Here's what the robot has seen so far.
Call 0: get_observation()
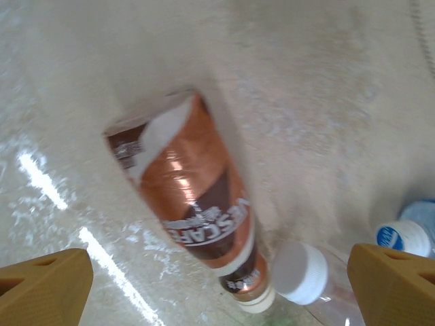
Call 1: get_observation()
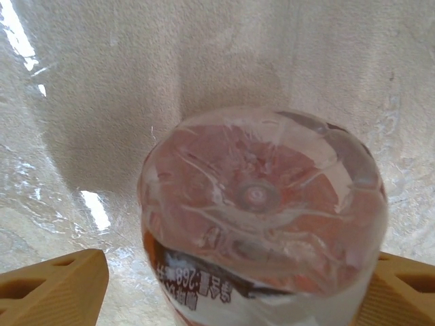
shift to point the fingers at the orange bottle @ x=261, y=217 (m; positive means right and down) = [0.010, -0.033]
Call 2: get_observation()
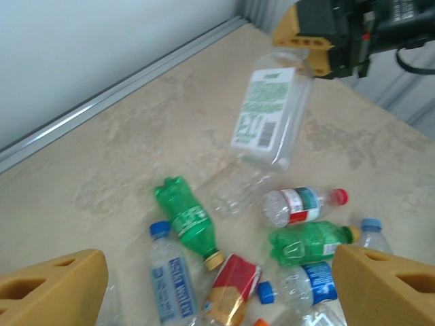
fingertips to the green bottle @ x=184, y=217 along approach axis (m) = 0.257
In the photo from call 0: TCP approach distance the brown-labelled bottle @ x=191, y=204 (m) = 0.041
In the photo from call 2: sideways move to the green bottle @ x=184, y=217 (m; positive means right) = -0.049
